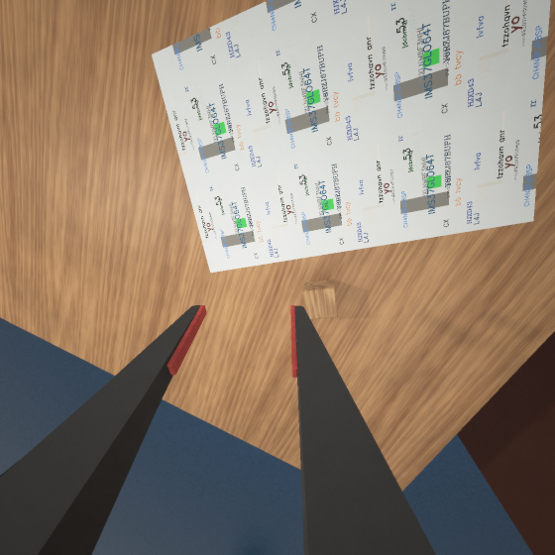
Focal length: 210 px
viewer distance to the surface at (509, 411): 41.4 cm
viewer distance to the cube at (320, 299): 19.5 cm
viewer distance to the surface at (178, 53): 19.1 cm
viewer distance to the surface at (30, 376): 168.2 cm
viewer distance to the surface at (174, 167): 21.9 cm
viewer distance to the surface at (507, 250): 18.1 cm
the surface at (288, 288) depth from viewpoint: 22.9 cm
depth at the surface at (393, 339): 22.1 cm
